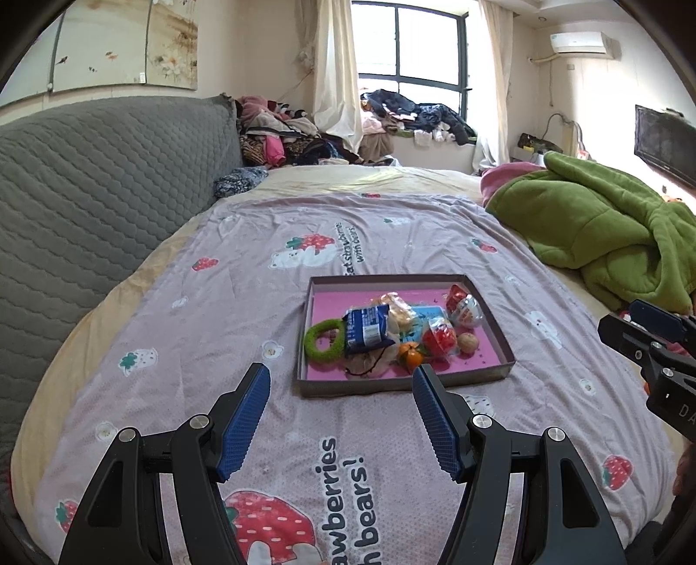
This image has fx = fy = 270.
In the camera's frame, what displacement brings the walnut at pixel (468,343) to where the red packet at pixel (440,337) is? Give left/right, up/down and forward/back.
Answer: left: 51mm, up: 13mm, back: 16mm
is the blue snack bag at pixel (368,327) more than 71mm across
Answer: no
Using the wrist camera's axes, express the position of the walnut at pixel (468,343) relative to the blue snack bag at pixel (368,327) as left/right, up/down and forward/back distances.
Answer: right: 147mm, down: 26mm, forward: 11mm
